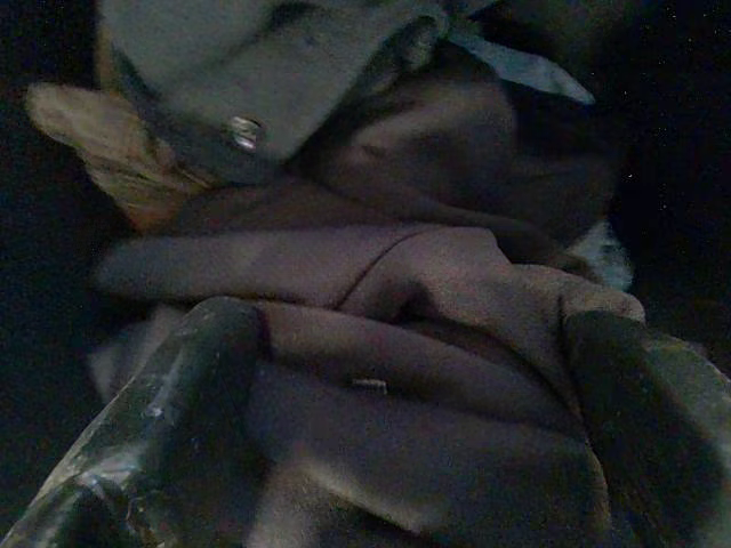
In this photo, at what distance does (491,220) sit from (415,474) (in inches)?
3.03

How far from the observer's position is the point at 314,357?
3.87 inches

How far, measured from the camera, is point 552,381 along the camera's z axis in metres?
0.09

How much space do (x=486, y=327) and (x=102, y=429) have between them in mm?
72

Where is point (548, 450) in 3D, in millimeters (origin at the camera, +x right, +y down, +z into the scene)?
(32, 32, 83)

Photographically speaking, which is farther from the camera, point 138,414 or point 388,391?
point 388,391

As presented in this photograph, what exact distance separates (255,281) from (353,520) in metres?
0.06

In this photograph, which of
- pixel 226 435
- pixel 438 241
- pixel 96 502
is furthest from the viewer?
pixel 438 241

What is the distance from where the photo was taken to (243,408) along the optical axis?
0.284 ft

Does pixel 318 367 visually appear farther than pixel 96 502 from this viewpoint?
Yes

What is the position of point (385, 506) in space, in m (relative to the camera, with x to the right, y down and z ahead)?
(0.002, 0.037, 0.074)

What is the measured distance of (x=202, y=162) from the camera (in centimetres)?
13.2

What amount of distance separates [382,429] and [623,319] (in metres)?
0.05

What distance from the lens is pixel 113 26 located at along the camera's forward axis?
10.5 centimetres

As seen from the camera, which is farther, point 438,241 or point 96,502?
point 438,241

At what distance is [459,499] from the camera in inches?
2.95

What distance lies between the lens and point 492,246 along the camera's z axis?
0.363 ft

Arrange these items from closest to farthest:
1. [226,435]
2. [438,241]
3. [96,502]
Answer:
[96,502]
[226,435]
[438,241]

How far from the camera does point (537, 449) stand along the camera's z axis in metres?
0.08

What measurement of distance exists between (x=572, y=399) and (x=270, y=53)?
10.4 centimetres

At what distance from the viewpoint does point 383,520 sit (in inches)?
3.04

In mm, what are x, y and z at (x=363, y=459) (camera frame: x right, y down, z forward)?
(-1, 32, 79)

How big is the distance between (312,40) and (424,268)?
0.06 meters
